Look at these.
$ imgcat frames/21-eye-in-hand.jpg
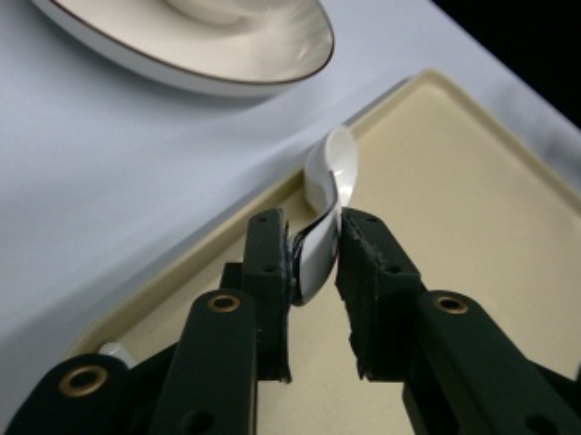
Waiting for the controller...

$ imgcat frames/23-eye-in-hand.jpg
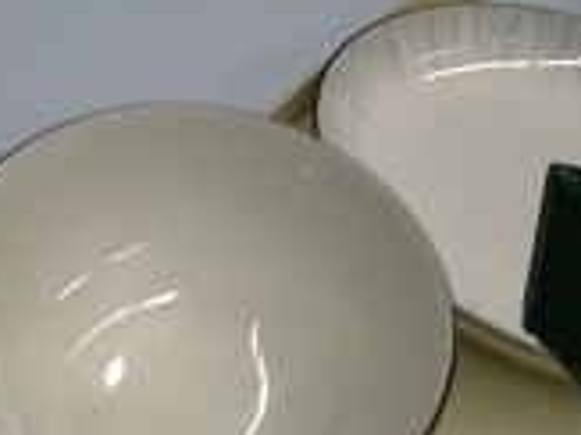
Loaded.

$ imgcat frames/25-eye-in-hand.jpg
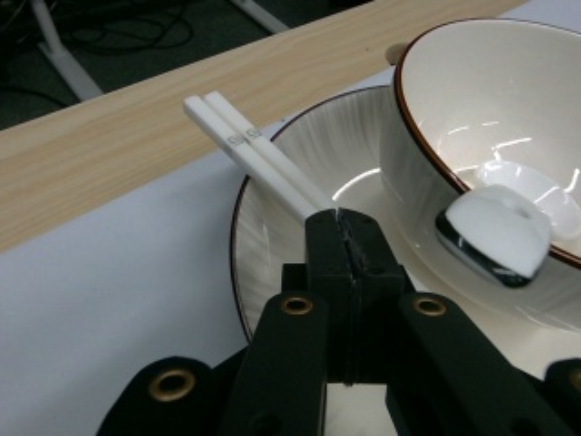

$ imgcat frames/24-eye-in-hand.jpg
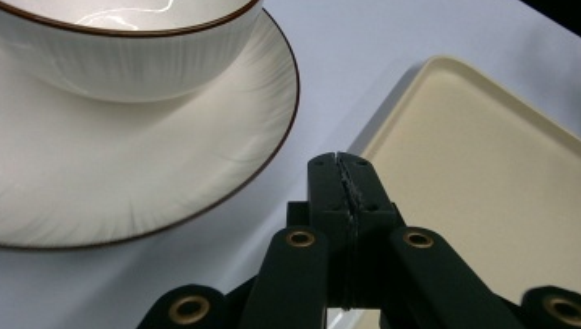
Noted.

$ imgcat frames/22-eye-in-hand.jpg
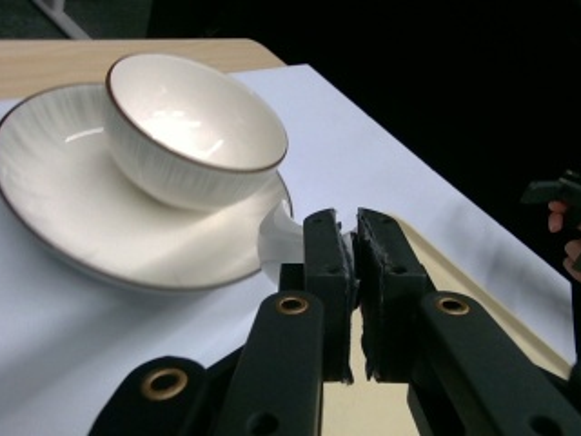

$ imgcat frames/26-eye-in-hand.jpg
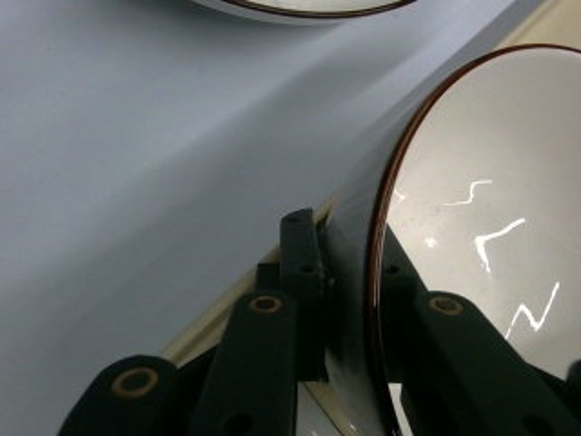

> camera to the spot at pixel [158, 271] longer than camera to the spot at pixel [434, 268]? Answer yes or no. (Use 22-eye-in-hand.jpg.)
No
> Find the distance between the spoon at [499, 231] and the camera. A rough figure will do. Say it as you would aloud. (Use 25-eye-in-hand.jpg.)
Six centimetres
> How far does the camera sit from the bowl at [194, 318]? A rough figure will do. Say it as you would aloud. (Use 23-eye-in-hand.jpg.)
Twenty-two centimetres
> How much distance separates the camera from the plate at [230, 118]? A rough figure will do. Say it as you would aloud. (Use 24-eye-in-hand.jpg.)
Eighteen centimetres
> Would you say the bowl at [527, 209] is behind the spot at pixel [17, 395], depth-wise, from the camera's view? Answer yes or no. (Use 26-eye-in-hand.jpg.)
Yes
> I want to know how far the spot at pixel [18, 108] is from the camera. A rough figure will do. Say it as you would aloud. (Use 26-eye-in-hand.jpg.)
Eleven centimetres
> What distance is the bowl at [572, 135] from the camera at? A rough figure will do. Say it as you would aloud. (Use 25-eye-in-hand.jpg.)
Fifteen centimetres
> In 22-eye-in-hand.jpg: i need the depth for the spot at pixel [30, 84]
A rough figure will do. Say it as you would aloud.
Thirty-three centimetres
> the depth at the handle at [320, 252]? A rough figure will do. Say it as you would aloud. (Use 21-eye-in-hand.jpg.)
Ten centimetres
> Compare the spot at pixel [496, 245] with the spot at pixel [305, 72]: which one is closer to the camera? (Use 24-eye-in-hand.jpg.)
The spot at pixel [496, 245]
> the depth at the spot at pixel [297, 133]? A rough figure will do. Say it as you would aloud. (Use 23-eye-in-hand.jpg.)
Twenty-two centimetres
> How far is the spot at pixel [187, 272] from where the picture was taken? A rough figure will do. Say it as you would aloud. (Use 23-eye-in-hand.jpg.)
Twenty-two centimetres
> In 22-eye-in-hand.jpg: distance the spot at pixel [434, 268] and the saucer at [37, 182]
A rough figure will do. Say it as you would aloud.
Thirty-four centimetres
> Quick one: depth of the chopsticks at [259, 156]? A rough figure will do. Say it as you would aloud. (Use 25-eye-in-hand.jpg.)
Fourteen centimetres
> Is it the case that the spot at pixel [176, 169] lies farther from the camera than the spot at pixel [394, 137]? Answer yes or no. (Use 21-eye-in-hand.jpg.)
No
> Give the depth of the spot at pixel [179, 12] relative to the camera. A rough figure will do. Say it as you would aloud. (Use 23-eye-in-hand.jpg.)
Thirty-seven centimetres
